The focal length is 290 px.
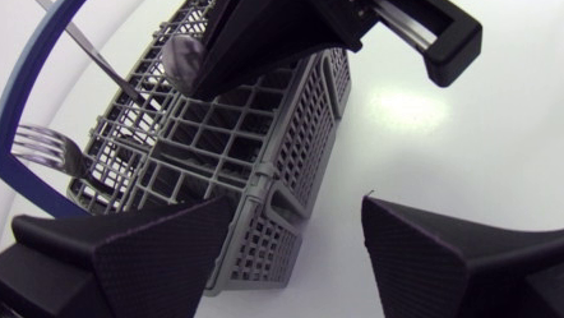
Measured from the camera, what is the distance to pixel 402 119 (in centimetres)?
25.2

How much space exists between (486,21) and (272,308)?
0.40m

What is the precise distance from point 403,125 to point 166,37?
224 mm

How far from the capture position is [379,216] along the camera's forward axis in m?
0.09

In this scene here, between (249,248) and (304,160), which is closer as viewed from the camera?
(249,248)

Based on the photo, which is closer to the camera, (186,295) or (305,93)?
(186,295)

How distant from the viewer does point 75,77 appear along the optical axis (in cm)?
48.5

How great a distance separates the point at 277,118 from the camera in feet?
0.48

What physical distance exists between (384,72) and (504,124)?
13.8 cm

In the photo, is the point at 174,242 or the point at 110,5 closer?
the point at 174,242

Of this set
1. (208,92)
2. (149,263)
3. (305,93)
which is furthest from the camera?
(305,93)

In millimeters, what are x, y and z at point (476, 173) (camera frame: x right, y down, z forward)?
(167, 16, 209)

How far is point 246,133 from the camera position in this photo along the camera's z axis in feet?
0.47

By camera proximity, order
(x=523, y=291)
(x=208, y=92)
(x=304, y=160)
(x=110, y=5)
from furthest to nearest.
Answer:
1. (x=110, y=5)
2. (x=304, y=160)
3. (x=208, y=92)
4. (x=523, y=291)

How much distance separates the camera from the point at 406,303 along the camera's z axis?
68mm

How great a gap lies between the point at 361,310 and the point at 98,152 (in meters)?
0.22

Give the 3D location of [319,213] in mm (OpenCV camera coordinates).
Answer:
(31, 46, 238)

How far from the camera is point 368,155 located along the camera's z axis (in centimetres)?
24.7

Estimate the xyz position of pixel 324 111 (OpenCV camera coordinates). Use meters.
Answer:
(0.031, -0.035, 0.209)

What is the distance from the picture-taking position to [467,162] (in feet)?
0.71

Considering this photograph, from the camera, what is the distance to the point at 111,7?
19.47 inches

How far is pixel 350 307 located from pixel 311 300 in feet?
0.10

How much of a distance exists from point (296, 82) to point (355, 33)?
0.173 ft
